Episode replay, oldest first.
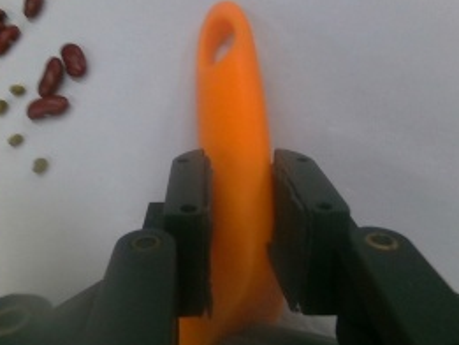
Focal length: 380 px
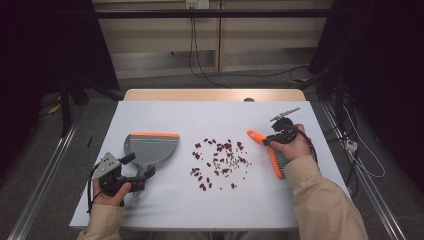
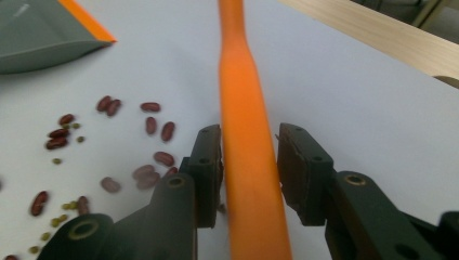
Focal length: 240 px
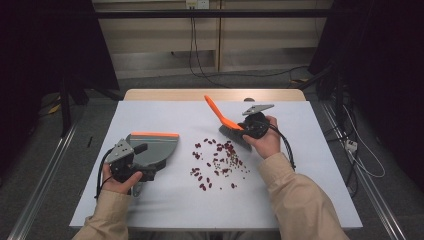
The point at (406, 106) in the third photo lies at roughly 0.20 metres from the camera.
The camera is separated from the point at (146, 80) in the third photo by 0.22 metres.
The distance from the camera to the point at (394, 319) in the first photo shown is 0.05 metres.
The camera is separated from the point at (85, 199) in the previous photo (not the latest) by 0.16 metres.
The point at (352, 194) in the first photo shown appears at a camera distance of 0.13 metres.
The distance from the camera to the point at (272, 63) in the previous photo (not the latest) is 0.23 metres.
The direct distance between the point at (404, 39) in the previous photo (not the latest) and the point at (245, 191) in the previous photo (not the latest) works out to 0.31 metres.
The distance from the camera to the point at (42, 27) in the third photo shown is 0.25 metres.
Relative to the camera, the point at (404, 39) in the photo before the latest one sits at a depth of 0.27 metres.
